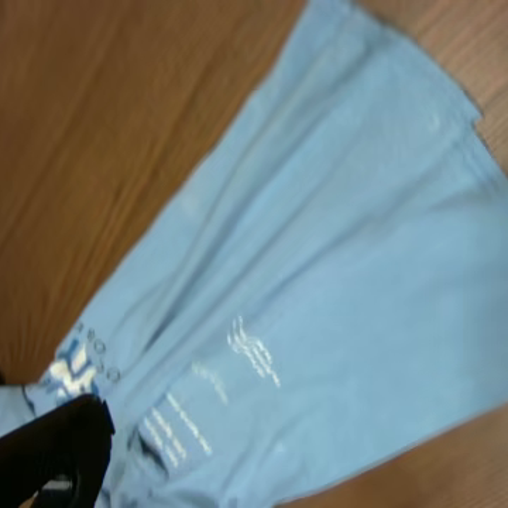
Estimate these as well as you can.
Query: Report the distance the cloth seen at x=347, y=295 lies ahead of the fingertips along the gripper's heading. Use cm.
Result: ~25.1 centimeters.
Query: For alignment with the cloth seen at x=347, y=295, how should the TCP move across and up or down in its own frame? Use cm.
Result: 1.8 centimeters to the right, then 11.4 centimeters down.
